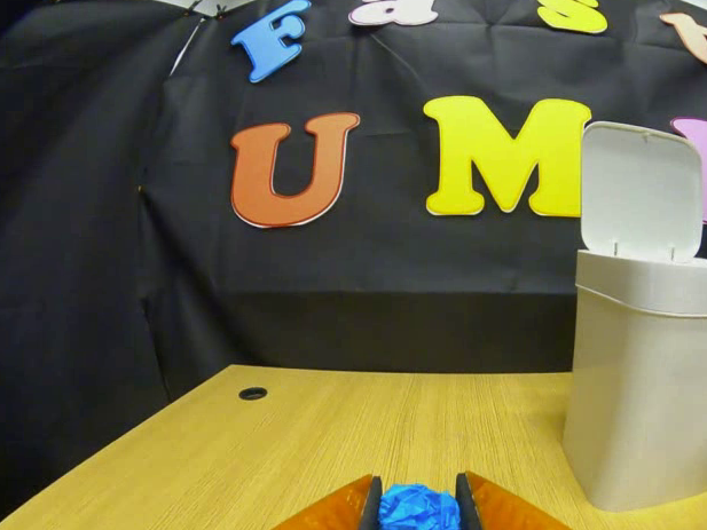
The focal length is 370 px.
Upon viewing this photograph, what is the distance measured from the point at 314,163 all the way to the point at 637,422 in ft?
2.28

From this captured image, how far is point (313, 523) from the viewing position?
9.1 cm

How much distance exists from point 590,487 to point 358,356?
49.9 cm

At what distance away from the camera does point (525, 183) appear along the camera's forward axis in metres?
0.62

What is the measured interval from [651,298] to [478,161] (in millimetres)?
498

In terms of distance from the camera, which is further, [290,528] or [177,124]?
[177,124]

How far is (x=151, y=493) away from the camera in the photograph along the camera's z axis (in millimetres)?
285

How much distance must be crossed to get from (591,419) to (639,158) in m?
0.35

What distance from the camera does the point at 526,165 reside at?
62.1cm

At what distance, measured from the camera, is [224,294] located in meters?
0.73

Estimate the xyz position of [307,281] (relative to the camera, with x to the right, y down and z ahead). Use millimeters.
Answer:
(-88, 33, 696)

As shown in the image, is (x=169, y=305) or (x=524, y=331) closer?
(x=524, y=331)

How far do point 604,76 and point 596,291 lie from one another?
0.67 meters

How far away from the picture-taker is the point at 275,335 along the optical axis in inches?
28.06

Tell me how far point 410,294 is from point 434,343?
114 millimetres

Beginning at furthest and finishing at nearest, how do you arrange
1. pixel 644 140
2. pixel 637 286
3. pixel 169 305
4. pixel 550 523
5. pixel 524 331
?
pixel 169 305 > pixel 524 331 > pixel 644 140 > pixel 637 286 > pixel 550 523

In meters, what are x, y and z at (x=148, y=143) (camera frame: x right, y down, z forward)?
(-0.504, -0.353, 0.743)

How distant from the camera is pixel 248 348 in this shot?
0.73 meters

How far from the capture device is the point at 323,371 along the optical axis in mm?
669

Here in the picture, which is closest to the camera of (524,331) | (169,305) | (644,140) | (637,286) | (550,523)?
(550,523)

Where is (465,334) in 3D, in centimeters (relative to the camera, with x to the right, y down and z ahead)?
(20.4, 14.3, 63.3)

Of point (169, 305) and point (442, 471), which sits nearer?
point (442, 471)

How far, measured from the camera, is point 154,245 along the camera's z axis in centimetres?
74.3
